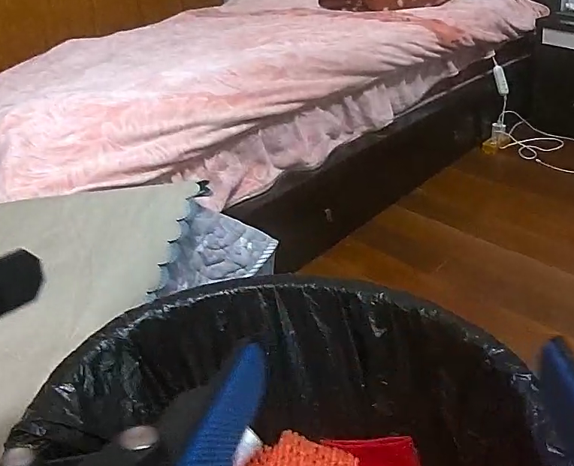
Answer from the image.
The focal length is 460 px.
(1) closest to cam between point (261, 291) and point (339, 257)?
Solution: Point (261, 291)
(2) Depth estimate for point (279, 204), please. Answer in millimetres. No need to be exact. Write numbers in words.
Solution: One thousand thirty-two millimetres
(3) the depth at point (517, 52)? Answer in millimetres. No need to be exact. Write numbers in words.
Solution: One thousand five hundred eight millimetres
